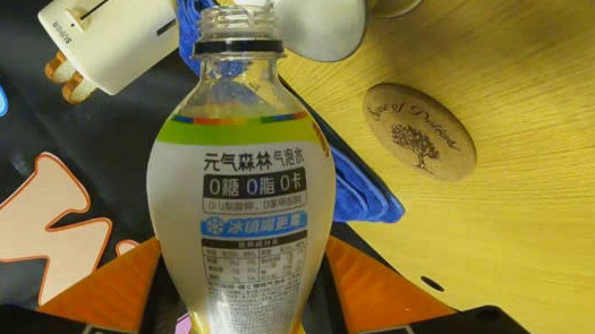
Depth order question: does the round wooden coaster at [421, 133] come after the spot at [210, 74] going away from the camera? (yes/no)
yes
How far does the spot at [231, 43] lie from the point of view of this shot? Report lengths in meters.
roughly 0.095 meters
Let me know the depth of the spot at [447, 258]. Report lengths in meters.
roughly 0.429 meters
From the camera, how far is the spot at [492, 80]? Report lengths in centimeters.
roughly 13.5 centimeters
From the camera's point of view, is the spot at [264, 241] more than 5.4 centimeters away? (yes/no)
yes
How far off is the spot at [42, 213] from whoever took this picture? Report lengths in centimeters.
roughly 60.0 centimeters
